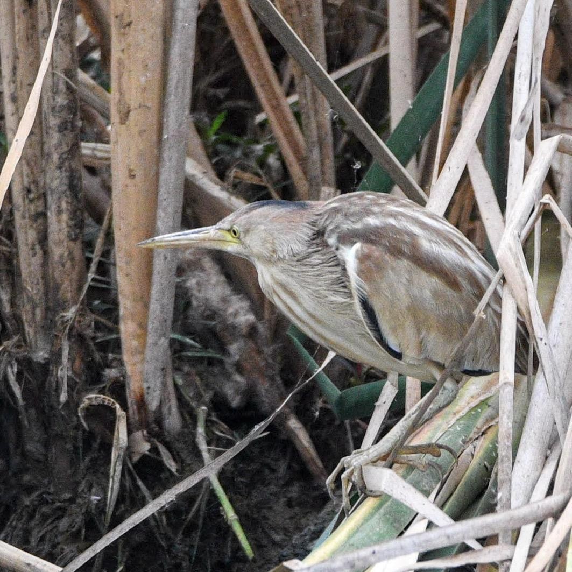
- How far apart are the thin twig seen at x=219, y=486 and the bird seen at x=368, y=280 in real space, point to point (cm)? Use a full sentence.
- A string stretched from the thin twig seen at x=219, y=486 to the bird seen at x=368, y=280 would measure 20.1 cm.
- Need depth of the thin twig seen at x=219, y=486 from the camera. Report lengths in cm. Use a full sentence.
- The camera is separated from the thin twig seen at x=219, y=486 by 91.0 cm.
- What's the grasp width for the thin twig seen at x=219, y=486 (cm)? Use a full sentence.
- A grasp on the thin twig seen at x=219, y=486 requires a jaw opening of about 0.6 cm.
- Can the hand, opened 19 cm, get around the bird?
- yes
